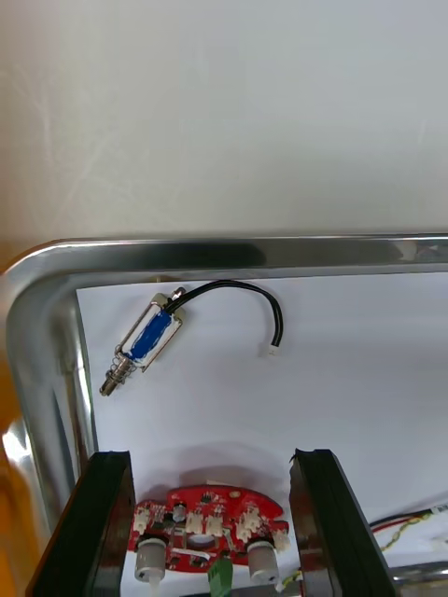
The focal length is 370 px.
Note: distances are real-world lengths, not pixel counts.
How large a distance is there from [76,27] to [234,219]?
0.294 feet

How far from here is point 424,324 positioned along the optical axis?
7.32 inches

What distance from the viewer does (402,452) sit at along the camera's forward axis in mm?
213

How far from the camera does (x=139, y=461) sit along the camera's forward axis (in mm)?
190

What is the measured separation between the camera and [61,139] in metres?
0.138

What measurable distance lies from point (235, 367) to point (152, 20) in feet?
0.482

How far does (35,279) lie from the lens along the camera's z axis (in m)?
0.124

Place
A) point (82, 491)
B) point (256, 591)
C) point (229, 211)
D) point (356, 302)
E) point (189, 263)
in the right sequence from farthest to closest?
point (256, 591) > point (356, 302) > point (229, 211) > point (189, 263) > point (82, 491)

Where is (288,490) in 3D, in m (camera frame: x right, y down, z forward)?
(0.043, 0.117, 0.211)

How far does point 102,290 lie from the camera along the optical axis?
0.518 ft

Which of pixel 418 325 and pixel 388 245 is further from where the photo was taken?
pixel 418 325

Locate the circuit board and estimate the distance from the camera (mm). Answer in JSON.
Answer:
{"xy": [205, 532], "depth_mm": 195}

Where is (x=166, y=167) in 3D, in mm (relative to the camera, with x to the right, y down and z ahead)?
(-19, -49, 146)

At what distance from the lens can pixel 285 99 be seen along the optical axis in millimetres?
144

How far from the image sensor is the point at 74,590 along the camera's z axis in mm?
64

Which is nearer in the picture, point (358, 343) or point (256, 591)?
point (358, 343)

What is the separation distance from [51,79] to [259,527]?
0.775 feet

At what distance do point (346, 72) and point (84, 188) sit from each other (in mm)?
113
